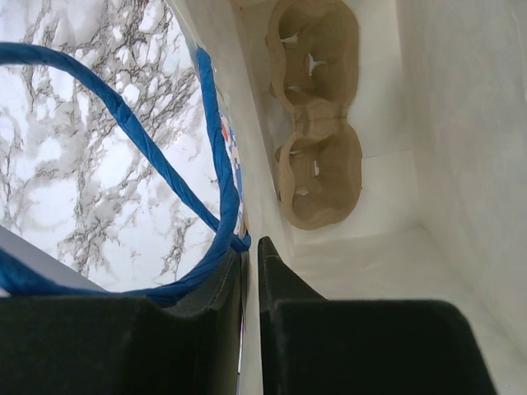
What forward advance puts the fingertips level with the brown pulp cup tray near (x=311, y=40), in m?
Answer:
~0.245 m
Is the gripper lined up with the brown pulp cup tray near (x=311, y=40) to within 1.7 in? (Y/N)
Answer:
N
